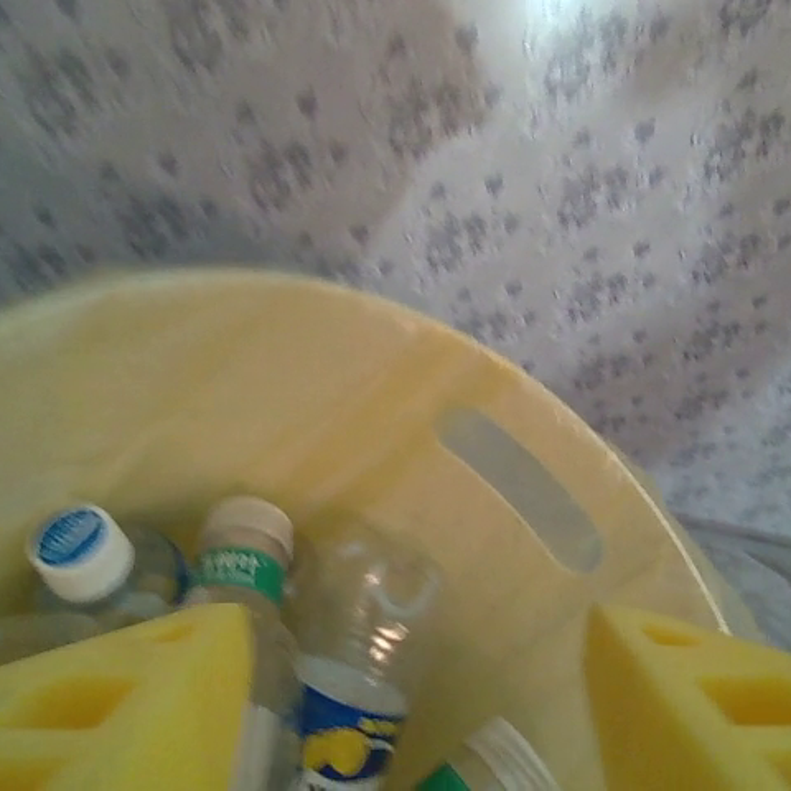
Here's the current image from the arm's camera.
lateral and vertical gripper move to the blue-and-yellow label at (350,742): 0.026 meters left; 0.169 meters down
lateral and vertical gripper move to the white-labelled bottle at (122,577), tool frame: 0.114 meters left; 0.101 meters down
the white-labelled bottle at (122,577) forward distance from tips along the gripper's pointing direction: 0.126 meters
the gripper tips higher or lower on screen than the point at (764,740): higher
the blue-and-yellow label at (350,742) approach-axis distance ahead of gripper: 0.107 meters
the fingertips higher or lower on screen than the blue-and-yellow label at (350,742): higher
